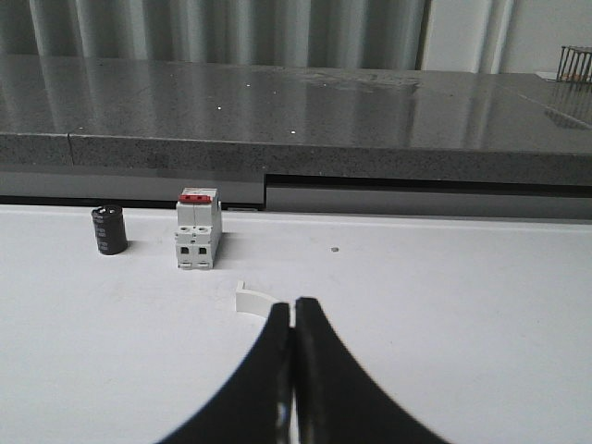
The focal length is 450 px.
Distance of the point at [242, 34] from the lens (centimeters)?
104.1 cm
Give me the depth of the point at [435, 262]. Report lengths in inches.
19.5 in
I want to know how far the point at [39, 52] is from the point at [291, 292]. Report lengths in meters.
0.957 m
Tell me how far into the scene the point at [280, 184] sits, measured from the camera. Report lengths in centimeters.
58.5 cm
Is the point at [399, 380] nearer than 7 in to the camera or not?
no
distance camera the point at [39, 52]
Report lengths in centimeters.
105.6 cm
